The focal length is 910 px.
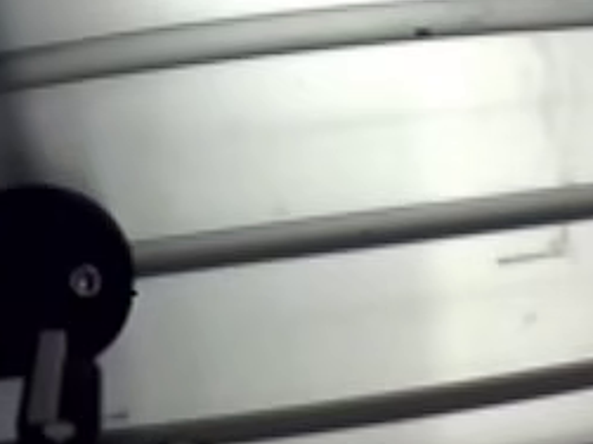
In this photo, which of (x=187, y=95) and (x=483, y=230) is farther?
(x=483, y=230)

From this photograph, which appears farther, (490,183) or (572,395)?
(572,395)

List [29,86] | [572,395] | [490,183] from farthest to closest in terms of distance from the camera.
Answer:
[572,395]
[490,183]
[29,86]

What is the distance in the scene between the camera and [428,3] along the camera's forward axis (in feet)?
0.706

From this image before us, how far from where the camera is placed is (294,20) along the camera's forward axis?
212mm

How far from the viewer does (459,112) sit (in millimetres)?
220

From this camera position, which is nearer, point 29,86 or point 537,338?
point 29,86

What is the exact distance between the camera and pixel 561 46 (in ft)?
0.720

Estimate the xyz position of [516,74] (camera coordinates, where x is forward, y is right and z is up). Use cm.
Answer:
(22.0, 5.5, 3.7)

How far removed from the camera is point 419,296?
23.2cm

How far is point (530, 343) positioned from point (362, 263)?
0.178 ft

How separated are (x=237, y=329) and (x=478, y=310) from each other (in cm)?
6.4

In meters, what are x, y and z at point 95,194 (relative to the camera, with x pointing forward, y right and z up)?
(0.212, -0.048, 0.007)

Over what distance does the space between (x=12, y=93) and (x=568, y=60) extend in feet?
0.449

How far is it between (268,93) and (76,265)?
60mm

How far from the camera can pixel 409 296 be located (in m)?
0.231

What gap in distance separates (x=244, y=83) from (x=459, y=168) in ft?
0.188

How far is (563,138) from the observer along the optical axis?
22.6cm

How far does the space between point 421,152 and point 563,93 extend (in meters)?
0.041

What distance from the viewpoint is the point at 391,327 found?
0.233m

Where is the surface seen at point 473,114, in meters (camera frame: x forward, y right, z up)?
(0.221, 0.044, 0.026)

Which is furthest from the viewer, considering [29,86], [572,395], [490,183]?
[572,395]

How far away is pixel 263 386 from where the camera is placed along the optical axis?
9.11 inches
